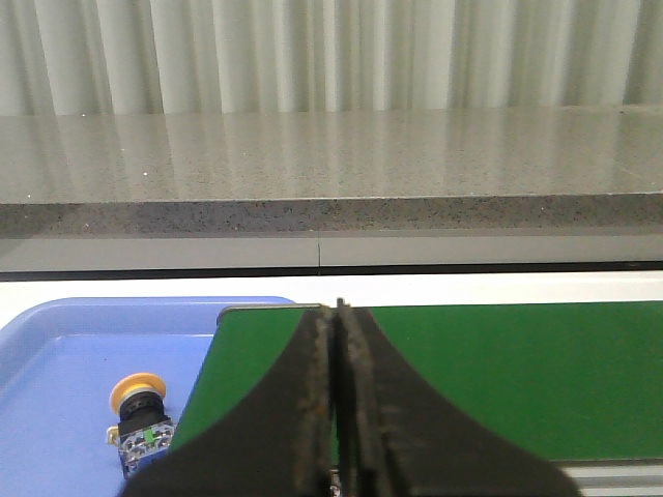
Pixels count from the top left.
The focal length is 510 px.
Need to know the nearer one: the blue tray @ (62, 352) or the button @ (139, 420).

the button

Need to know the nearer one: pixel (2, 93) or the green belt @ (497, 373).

the green belt @ (497, 373)

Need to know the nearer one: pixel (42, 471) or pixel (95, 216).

pixel (42, 471)

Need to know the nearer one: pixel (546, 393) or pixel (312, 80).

pixel (546, 393)

